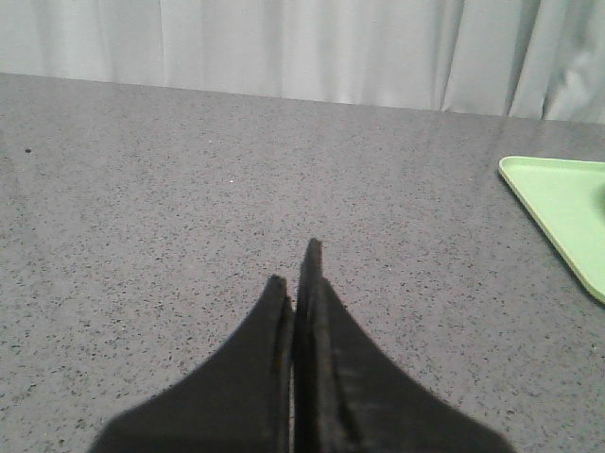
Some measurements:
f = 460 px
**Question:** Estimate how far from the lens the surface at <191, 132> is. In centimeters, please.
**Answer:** 60.2

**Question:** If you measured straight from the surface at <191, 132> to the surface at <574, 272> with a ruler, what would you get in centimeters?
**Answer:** 45.5

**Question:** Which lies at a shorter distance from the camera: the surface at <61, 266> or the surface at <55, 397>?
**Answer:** surface at <55, 397>

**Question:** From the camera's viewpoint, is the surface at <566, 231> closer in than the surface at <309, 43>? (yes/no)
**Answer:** yes

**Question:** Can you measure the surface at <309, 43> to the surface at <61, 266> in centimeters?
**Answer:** 48.5

